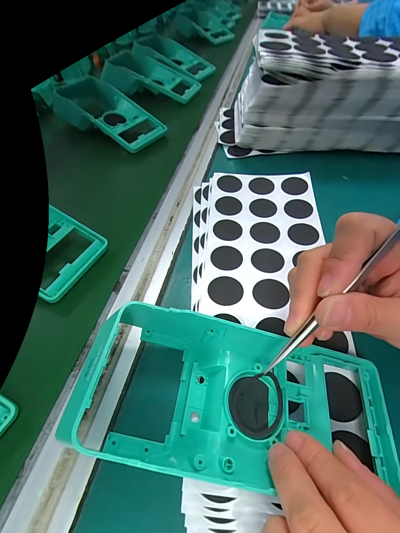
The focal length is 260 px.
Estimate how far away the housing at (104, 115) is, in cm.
41.1
